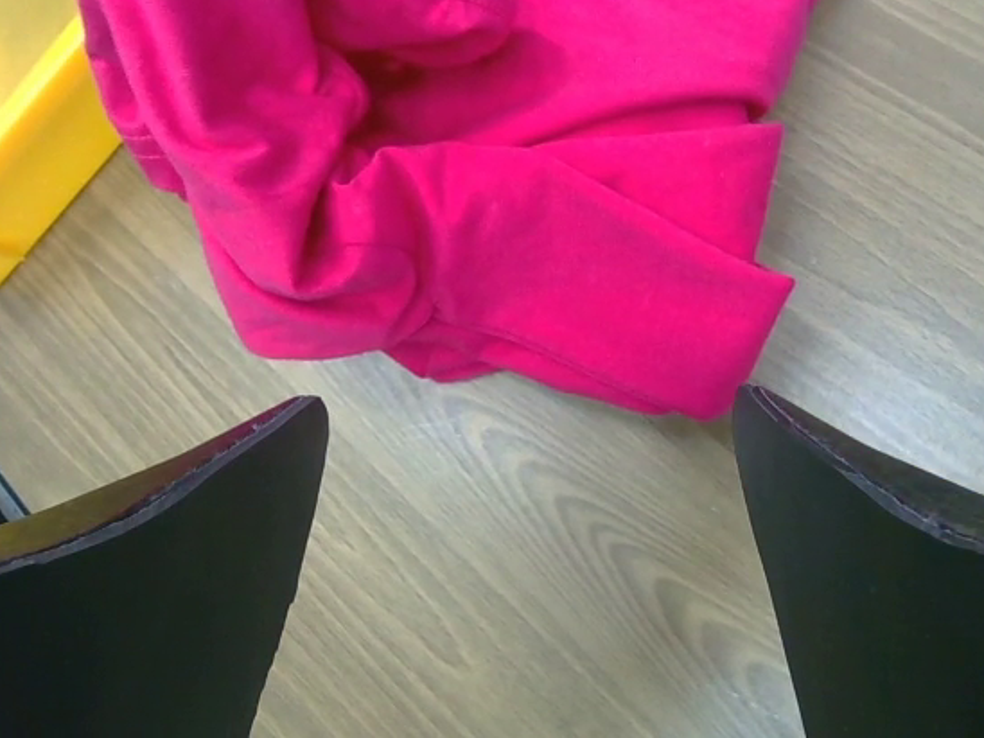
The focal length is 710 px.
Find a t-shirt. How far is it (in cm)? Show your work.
Location: (494, 200)
Edge pixels: (126, 147), (778, 147)
Size in pixels = 778 − 126 = 652 px
True size ≈ 21.2 cm
Depth = focal length × true size / size in pixels = 710 × 21.2 / 652 = 23.1 cm
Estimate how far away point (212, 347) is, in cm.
32.7
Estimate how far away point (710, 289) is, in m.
0.22
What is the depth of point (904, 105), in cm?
25.5
